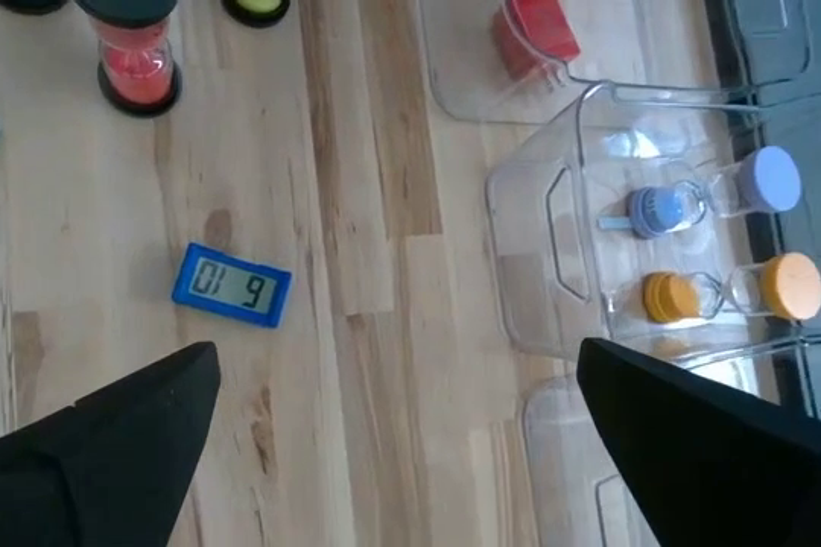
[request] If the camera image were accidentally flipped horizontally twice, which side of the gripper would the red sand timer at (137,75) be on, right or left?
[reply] Left.
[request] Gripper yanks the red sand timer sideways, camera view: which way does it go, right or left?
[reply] Right.
